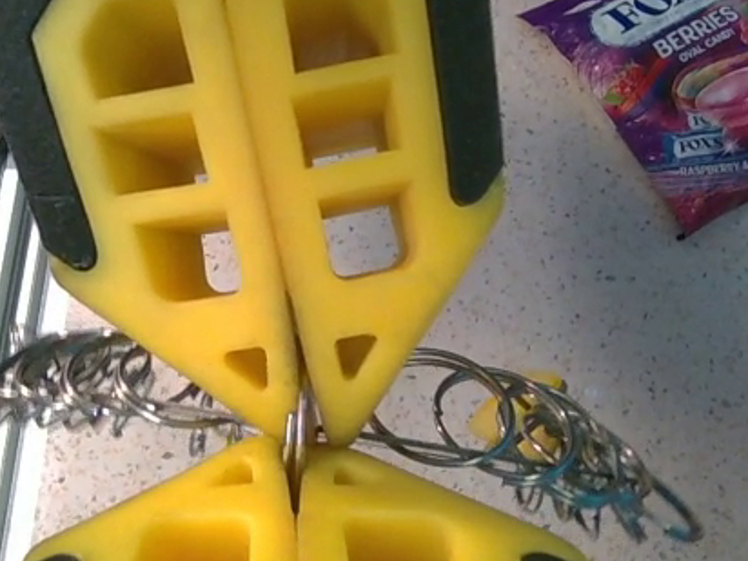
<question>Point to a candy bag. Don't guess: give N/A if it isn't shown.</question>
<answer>(694, 78)</answer>
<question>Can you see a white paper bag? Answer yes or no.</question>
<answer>no</answer>
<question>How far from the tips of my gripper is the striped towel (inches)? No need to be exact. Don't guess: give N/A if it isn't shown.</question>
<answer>N/A</answer>
